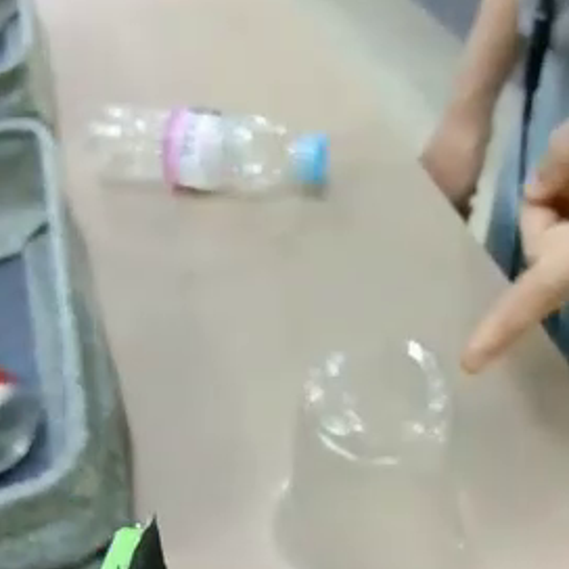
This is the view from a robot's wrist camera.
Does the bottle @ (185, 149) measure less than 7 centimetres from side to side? yep
